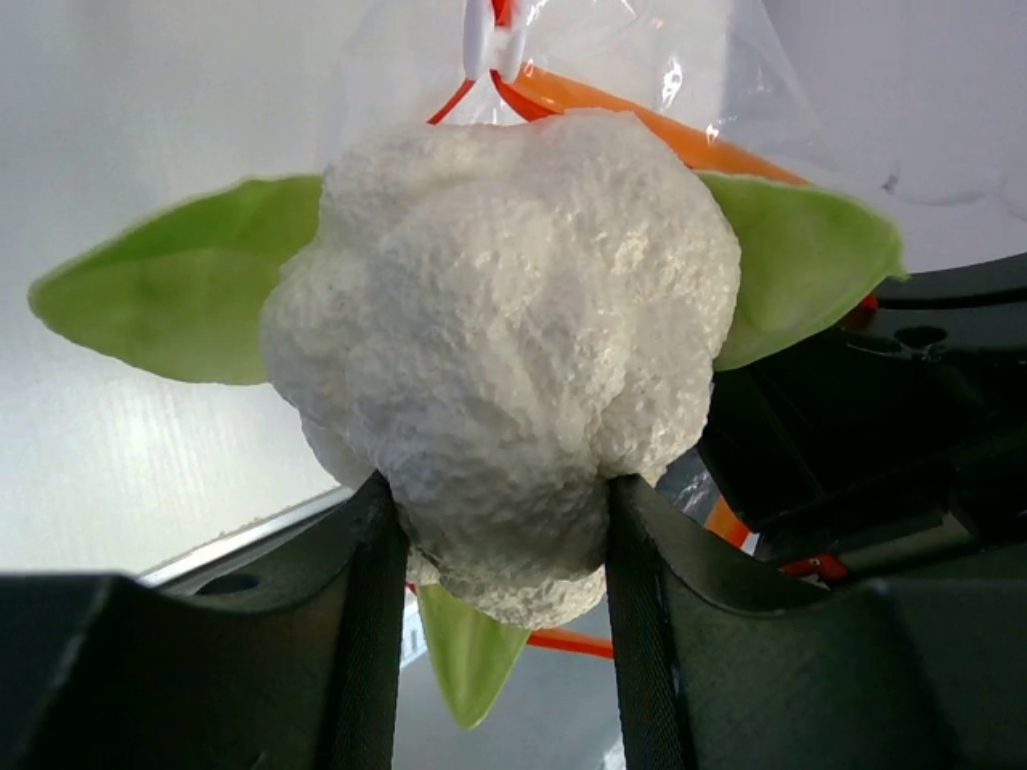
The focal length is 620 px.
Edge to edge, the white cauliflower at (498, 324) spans 84mm.
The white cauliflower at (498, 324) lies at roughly 105mm from the camera.
